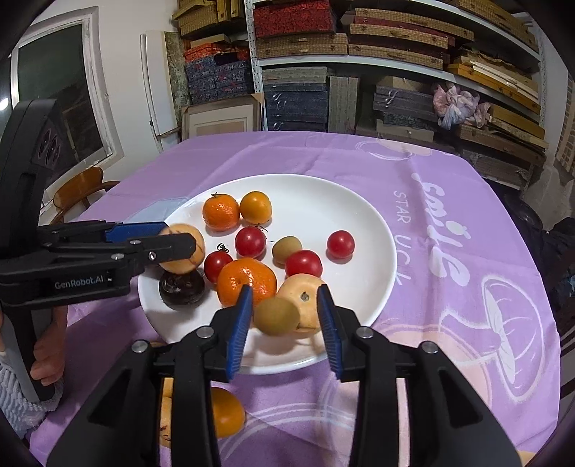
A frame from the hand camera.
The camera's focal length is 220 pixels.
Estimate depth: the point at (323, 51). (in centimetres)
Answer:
Maybe 86 centimetres.
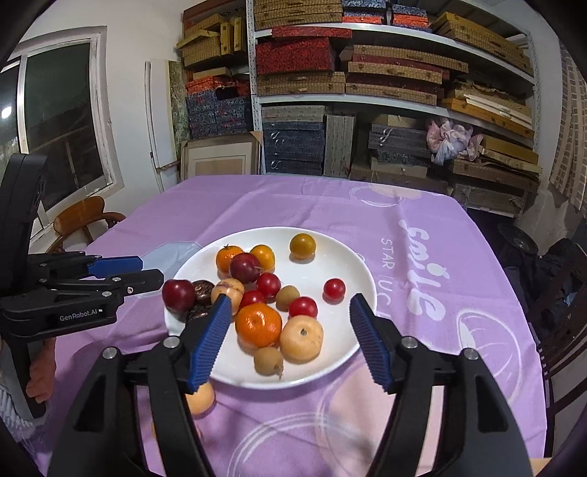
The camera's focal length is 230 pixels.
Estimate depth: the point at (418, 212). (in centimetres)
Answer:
Maybe 48 centimetres.
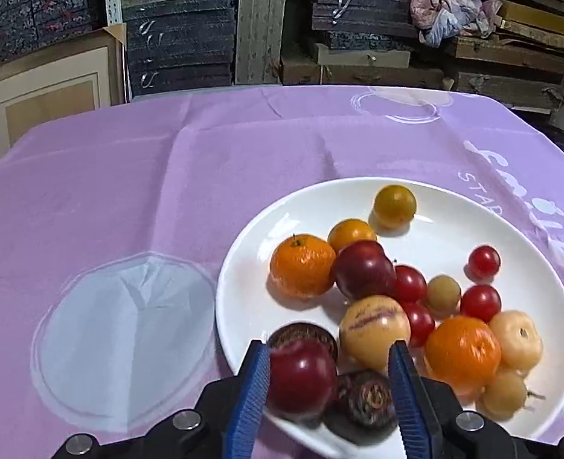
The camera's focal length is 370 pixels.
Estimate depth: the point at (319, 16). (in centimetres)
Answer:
Maybe 113 centimetres.
